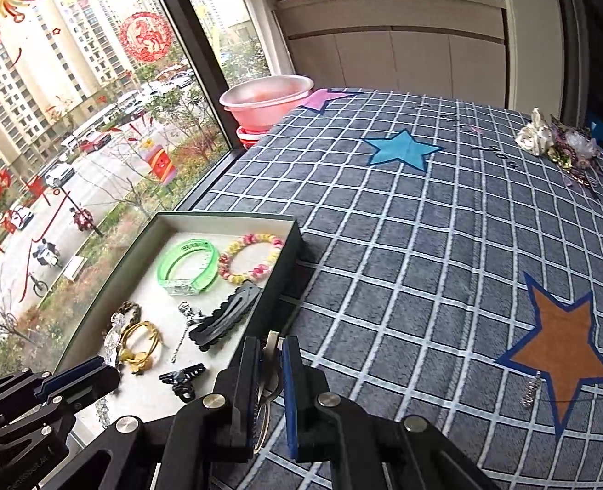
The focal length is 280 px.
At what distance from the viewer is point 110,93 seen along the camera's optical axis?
729mm

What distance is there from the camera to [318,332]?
8.99 inches

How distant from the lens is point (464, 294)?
22.0 centimetres

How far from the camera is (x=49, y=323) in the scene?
63.4 cm

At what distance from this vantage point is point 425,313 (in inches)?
8.61

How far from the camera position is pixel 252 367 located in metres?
0.09

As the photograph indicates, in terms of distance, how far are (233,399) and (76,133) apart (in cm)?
100.4

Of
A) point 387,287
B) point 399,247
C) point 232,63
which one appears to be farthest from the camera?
point 232,63

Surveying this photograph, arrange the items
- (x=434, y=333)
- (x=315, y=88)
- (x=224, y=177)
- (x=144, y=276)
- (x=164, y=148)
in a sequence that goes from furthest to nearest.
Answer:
(x=315, y=88) > (x=164, y=148) > (x=224, y=177) > (x=144, y=276) > (x=434, y=333)

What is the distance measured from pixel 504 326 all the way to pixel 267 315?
0.21 metres

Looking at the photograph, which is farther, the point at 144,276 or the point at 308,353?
the point at 144,276

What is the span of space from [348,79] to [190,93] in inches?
31.82

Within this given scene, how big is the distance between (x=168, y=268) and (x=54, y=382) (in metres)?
0.20

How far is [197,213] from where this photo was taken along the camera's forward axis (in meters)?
0.33

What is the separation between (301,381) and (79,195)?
0.98 m

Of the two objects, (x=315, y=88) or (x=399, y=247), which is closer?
(x=399, y=247)

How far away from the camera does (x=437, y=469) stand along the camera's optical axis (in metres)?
0.05

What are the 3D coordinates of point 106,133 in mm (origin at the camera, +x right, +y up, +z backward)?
(-655, 413, -757)

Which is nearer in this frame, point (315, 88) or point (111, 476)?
point (111, 476)

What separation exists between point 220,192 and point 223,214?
0.10 m

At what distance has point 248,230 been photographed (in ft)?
1.03

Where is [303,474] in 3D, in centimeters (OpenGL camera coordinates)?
(0.6, -15.9, -15.1)

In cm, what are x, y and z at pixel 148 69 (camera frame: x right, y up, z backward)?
(-56.5, 71.7, -83.8)
